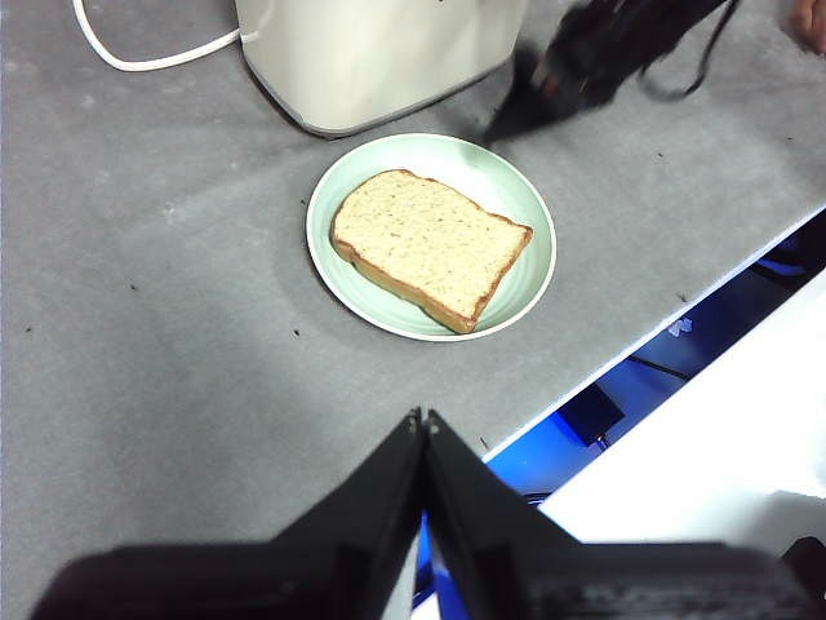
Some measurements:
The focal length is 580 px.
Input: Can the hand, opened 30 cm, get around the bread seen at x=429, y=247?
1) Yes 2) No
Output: 1)
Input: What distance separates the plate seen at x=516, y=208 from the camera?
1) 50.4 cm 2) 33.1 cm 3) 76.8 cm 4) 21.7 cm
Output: 1)
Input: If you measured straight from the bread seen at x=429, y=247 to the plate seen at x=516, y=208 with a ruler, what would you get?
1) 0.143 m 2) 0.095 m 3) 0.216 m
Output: 2)
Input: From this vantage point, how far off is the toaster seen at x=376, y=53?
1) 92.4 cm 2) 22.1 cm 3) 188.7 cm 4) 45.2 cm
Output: 4)
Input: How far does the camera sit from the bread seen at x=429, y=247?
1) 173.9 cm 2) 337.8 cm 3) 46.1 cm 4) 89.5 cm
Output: 3)
